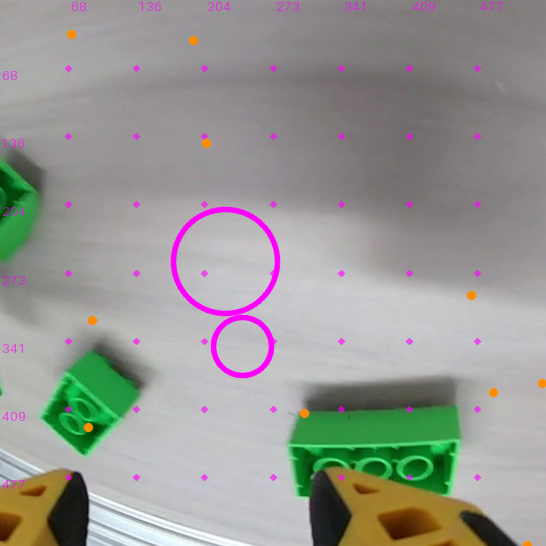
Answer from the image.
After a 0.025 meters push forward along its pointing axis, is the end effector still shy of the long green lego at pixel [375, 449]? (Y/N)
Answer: Y.
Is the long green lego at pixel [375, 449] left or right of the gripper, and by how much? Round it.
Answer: Roughly 0.06 meters right for the long green lego at pixel [375, 449].
